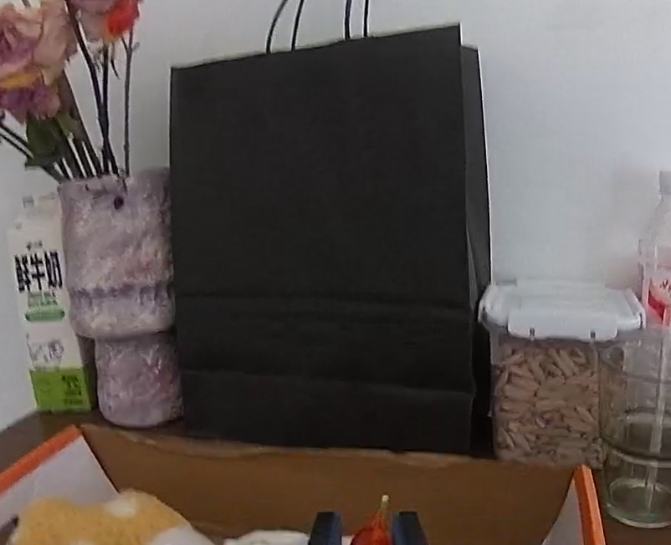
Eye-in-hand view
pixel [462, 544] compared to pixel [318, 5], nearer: pixel [462, 544]
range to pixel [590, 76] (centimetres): 48
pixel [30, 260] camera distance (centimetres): 60
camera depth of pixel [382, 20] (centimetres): 54
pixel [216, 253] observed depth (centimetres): 51
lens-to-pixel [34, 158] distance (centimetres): 54
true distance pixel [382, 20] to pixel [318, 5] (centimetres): 6
